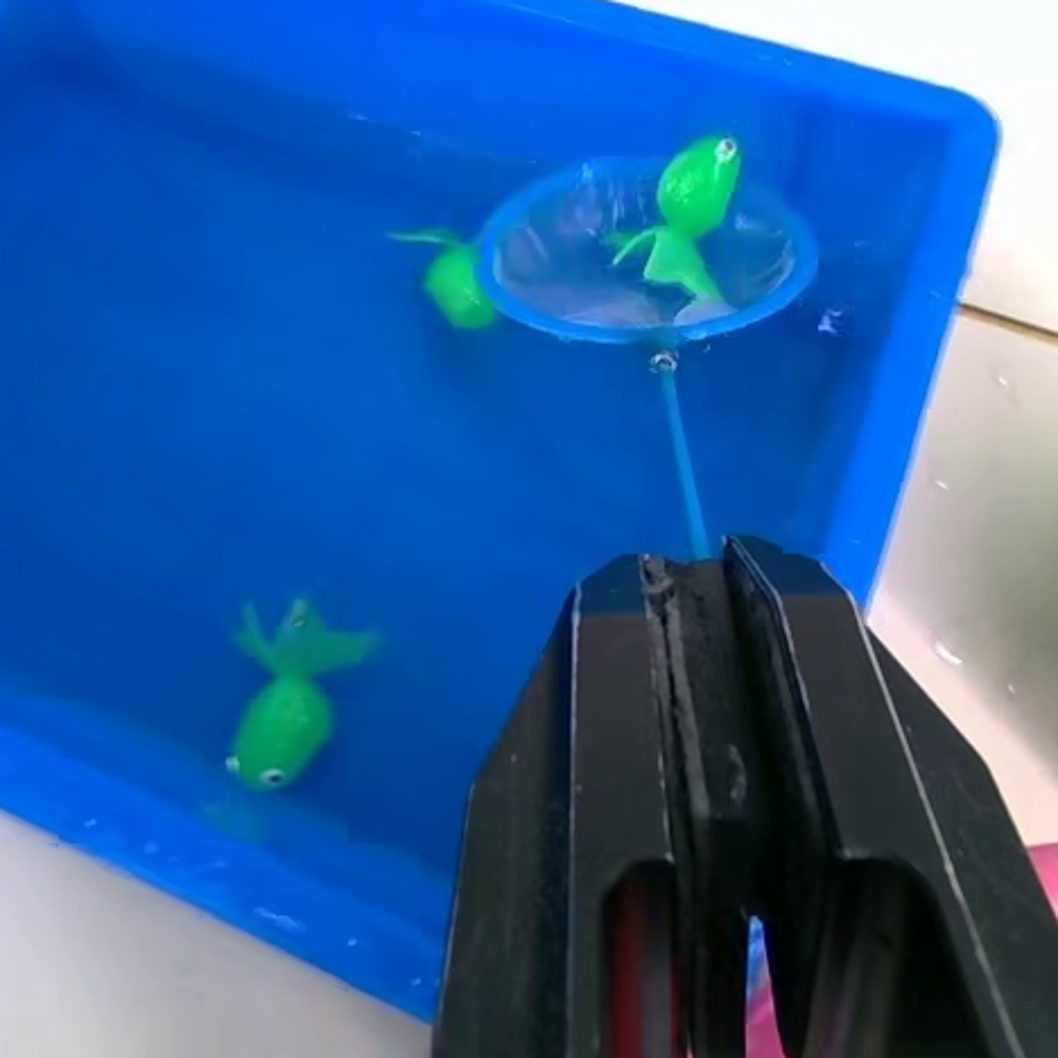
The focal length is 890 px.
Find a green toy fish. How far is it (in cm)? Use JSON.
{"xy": [288, 722], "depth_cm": 17.0}
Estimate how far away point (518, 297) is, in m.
0.196
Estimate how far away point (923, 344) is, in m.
0.172
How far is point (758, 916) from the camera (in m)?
0.064
